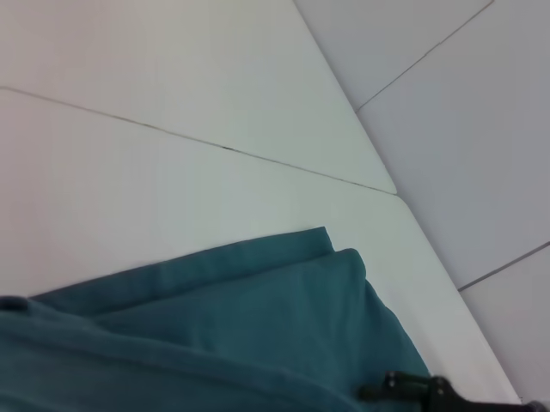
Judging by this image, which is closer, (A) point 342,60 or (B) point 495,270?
(B) point 495,270

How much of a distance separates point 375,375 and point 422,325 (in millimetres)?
198

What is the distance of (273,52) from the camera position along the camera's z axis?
87.0 centimetres

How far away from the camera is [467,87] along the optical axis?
2.985 ft

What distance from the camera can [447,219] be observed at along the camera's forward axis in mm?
916

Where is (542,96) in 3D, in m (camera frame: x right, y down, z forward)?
(0.433, -0.180, 0.838)

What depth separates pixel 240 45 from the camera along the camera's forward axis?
77.4 cm

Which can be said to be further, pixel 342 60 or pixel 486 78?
pixel 342 60

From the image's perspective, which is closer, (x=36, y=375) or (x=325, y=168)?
(x=36, y=375)

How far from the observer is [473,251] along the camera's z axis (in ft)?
2.904

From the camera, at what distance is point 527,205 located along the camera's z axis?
0.841 m

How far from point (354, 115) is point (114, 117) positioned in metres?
0.647

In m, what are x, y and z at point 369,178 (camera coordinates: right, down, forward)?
(0.168, -0.052, 0.878)

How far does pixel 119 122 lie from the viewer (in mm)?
455

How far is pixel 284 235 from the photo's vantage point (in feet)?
1.801

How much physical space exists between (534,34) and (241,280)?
69.6 centimetres

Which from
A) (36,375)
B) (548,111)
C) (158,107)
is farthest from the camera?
(548,111)

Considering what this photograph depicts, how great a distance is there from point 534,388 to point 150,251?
699mm

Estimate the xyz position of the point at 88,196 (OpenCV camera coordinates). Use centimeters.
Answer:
(-13.0, -1.0, 37.8)

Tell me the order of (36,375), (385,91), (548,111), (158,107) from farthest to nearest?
(385,91) > (548,111) > (158,107) > (36,375)

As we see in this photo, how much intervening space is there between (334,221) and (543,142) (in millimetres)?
402

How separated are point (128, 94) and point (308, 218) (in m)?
0.251

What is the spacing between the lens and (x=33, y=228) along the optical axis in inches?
12.92
